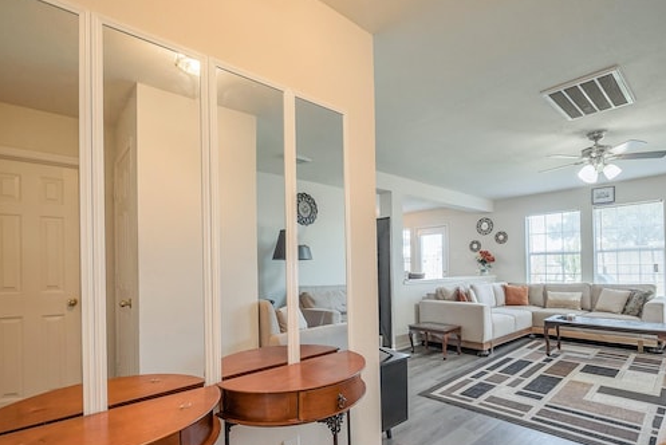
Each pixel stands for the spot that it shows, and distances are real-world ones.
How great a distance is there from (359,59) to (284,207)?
1010 mm

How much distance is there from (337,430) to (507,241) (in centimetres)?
657

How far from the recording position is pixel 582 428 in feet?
8.06

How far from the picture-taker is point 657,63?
228 centimetres

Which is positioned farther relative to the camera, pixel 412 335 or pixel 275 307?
pixel 412 335

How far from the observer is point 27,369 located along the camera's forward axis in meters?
1.15

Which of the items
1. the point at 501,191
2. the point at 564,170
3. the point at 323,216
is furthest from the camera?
the point at 501,191

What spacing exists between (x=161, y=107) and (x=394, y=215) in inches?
163

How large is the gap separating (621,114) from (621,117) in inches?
3.1

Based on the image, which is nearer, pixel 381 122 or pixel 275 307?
pixel 275 307

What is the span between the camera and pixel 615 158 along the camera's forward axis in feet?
11.7

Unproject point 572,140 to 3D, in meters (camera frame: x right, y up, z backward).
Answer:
(2.60, 0.89, -3.74)

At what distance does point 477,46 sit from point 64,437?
102 inches

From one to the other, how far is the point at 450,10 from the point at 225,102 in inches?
50.0

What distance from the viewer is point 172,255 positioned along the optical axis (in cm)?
147

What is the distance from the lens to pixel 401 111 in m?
3.16

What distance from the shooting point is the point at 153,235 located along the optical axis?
4.73 feet

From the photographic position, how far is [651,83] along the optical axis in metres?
2.54

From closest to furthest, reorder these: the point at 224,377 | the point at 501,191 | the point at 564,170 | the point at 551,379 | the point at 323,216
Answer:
1. the point at 224,377
2. the point at 323,216
3. the point at 551,379
4. the point at 564,170
5. the point at 501,191

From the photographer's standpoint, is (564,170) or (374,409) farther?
(564,170)

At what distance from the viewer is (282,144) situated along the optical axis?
70.6 inches

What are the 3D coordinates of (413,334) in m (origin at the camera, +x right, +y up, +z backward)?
(1.22, -1.68, -5.25)

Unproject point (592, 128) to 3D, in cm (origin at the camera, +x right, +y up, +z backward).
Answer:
(257, 93, -340)
